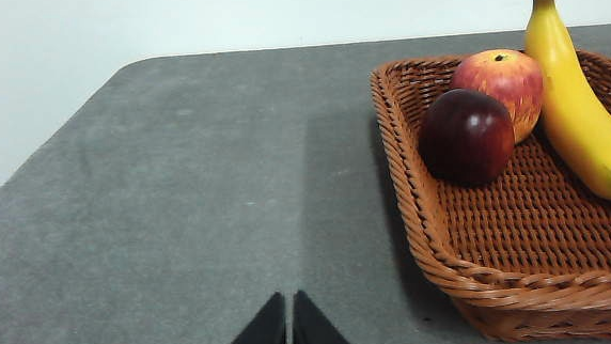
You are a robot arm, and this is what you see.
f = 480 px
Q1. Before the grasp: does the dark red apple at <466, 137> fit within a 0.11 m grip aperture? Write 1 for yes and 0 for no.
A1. 1

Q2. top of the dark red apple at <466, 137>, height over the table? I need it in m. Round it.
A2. 0.07

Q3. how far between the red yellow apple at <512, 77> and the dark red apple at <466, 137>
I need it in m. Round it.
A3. 0.07

